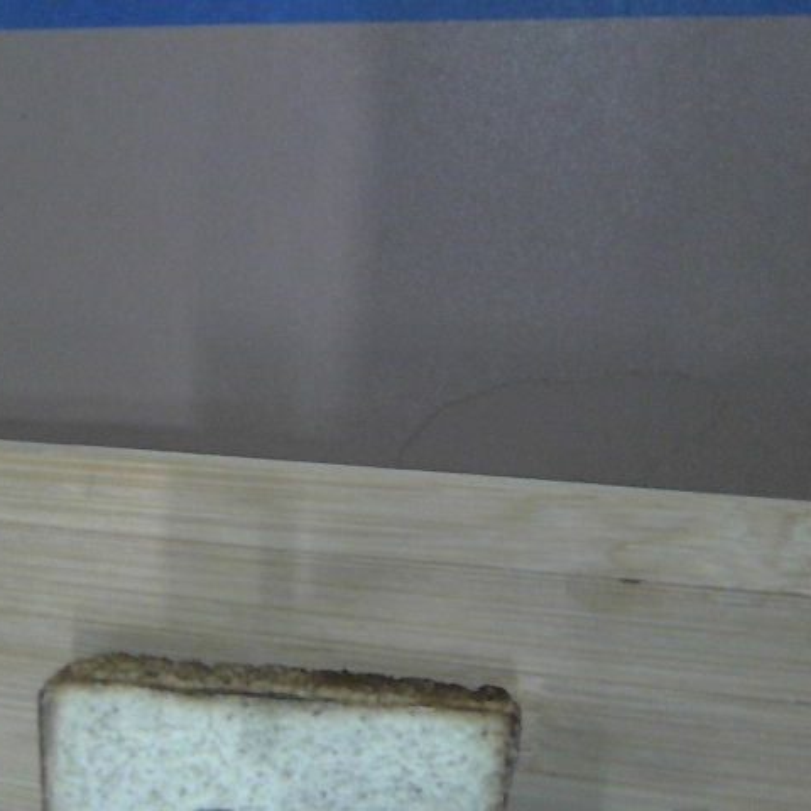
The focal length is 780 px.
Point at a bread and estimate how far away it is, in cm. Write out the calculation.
Location: (142, 734)
Endpoints: (41, 732), (517, 732)
Size in the image = 517 - 41 = 476 px
Actual size ≈ 10.8 cm
Distance from the camera = focal length · actual size / size in the image = 780 · 10.8 / 476 = 17.7 cm
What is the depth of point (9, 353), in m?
0.219
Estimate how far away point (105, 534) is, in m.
0.196
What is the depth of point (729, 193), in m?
0.186
